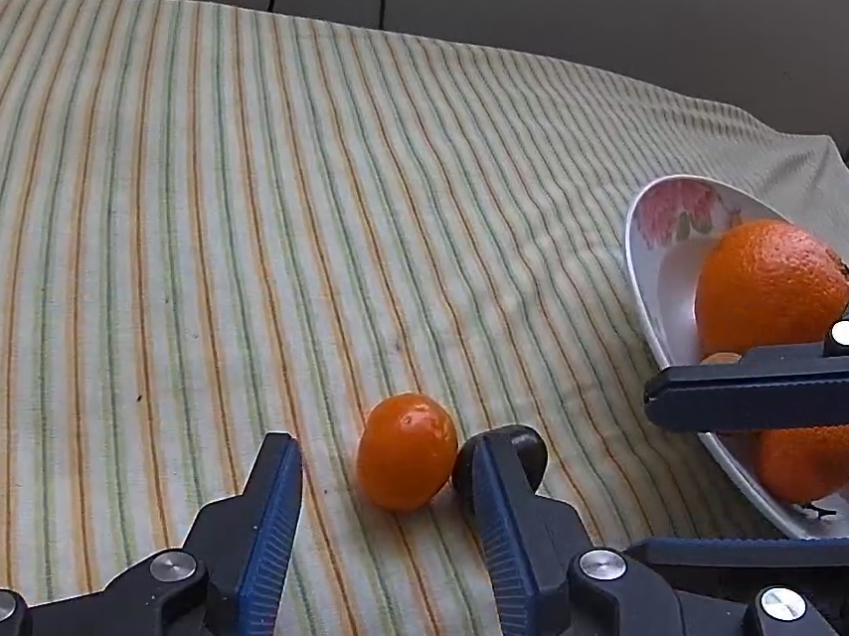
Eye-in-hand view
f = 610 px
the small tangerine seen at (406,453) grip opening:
0.024 metres.
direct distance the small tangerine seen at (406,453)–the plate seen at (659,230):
0.145 metres.
